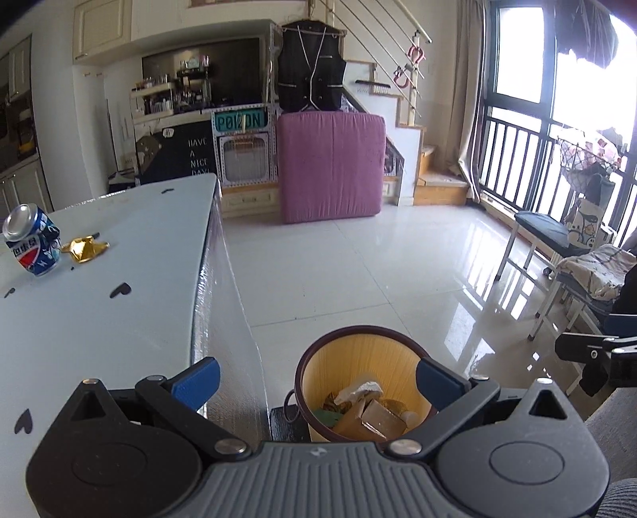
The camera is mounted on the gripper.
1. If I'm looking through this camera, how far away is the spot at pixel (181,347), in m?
Estimated at 0.220 metres.
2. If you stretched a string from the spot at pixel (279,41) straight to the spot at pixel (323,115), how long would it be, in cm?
62.6 centimetres
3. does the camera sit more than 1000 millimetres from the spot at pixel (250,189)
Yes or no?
yes
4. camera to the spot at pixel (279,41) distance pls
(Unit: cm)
Close to 141.6 centimetres.
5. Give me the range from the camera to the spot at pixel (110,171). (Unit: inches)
Close to 74.4 inches.
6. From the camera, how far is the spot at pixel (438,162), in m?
The depth is 2.638 metres.
